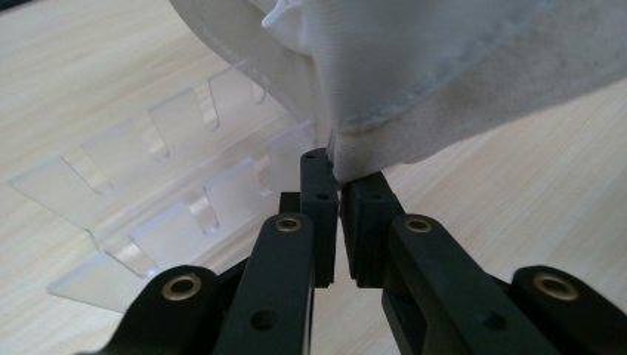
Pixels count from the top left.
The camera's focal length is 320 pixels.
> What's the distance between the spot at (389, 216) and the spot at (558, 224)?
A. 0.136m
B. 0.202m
B.
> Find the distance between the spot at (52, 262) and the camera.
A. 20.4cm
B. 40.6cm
A.
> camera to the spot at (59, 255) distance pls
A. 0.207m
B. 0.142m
A.
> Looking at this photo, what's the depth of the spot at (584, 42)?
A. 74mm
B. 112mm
A.
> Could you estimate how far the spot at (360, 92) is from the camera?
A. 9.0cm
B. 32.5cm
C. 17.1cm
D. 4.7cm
A.
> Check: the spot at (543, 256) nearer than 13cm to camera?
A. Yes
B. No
B.
